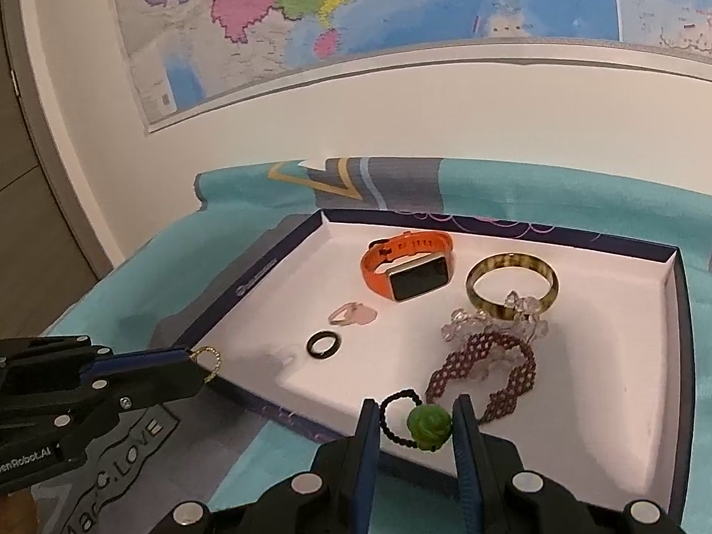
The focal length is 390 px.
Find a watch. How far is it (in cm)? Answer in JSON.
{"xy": [430, 272], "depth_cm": 26.1}
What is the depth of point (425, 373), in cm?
21.8
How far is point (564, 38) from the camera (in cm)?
22.9
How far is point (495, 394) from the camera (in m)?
0.20
